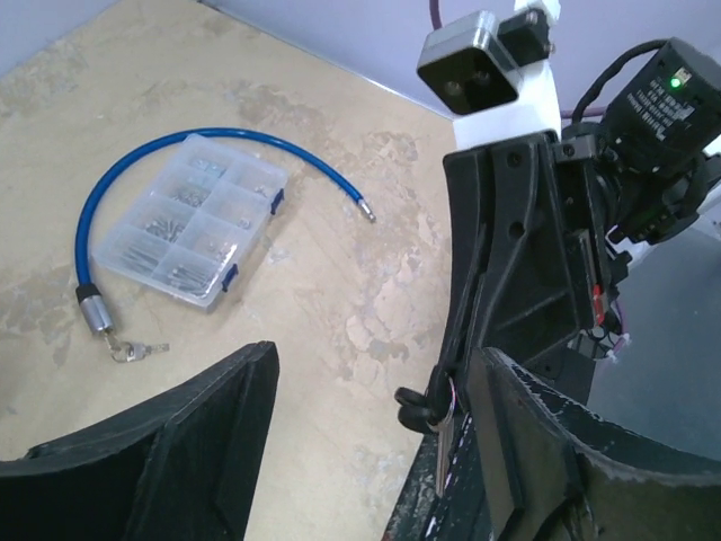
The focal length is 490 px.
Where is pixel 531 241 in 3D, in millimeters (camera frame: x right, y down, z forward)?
(83, -14, 231)

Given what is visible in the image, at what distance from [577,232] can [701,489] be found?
20.6cm

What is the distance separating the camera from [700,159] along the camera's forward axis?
283 millimetres

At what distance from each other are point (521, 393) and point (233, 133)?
65.9 centimetres

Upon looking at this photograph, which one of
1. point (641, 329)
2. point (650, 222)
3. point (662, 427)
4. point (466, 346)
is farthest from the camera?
point (641, 329)

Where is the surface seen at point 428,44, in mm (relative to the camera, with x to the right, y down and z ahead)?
(34, -113, 240)

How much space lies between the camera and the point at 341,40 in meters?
0.811

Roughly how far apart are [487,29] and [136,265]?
0.444 metres

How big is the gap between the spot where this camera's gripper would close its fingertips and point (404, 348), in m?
0.423

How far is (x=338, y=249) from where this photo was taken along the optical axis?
619mm

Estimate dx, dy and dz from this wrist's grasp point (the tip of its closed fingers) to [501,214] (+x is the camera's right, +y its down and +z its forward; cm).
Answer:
(6.2, -5.1, 7.3)

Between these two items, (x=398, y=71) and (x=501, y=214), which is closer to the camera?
(x=501, y=214)

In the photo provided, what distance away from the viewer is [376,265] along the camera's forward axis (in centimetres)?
61.5

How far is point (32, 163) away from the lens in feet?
2.038

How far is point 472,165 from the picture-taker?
9.26 inches

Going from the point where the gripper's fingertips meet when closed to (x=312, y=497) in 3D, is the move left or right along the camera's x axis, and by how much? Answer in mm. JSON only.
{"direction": "left", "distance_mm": 50}

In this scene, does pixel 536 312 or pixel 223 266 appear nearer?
pixel 536 312

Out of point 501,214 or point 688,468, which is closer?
point 688,468

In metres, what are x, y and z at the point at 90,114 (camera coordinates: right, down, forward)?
(-0.359, -0.208, 0.673)

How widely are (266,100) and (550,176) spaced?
59.7cm

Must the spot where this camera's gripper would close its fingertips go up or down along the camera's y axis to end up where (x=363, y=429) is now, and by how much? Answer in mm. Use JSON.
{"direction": "down", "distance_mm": 143}

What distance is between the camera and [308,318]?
567 mm

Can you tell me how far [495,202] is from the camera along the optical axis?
22.5cm

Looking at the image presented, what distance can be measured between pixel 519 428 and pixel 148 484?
6.3 centimetres

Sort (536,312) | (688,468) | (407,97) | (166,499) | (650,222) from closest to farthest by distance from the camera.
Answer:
(688,468) → (166,499) → (536,312) → (650,222) → (407,97)

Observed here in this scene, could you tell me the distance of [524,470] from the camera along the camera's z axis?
0.084 m

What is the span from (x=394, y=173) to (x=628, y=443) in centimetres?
64.4
